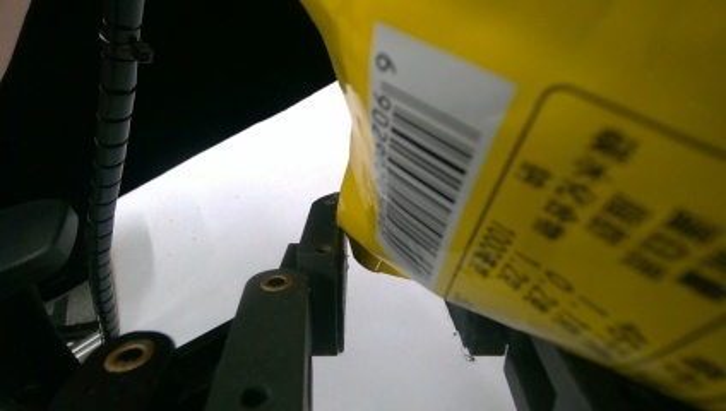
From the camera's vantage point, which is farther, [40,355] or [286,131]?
[286,131]

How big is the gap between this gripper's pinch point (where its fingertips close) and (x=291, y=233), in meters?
0.184

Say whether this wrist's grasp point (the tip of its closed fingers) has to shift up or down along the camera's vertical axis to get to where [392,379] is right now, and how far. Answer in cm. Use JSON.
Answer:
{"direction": "down", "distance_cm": 8.1}

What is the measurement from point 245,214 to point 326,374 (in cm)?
16.1

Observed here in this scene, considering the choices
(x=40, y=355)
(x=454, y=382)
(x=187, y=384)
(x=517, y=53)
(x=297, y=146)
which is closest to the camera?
(x=517, y=53)

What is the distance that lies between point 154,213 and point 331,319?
12.99 inches

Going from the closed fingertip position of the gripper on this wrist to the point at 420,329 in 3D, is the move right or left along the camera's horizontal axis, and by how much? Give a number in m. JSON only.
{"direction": "right", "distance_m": 0.024}

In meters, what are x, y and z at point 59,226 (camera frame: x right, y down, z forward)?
(-0.181, 0.012, 0.220)

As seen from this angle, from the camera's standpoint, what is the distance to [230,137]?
0.417 metres

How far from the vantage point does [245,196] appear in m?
0.332

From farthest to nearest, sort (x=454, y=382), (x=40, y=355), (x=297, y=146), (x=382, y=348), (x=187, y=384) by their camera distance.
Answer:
(x=297, y=146) > (x=40, y=355) > (x=382, y=348) > (x=454, y=382) > (x=187, y=384)

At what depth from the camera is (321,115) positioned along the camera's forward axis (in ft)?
1.291

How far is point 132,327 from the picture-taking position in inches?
10.40

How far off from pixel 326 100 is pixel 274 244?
198 mm

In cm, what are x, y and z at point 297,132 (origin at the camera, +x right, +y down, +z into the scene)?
(-6.6, -7.6, 38.4)

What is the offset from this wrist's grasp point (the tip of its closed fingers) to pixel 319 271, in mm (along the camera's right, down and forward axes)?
(-18, 6, -31)

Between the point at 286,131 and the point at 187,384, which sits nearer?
the point at 187,384

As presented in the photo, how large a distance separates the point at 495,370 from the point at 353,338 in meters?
0.077

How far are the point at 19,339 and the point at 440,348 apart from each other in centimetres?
26.6

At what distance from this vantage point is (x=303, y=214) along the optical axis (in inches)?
11.64

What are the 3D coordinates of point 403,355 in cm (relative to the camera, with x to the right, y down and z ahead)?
(2.2, 8.0, 19.8)

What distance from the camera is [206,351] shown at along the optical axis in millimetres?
68

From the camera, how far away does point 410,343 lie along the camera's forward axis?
7.95 inches

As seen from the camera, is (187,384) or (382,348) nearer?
(187,384)

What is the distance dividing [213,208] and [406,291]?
0.200 meters

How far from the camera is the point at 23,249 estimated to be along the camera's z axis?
0.210m

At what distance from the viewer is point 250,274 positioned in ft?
0.878
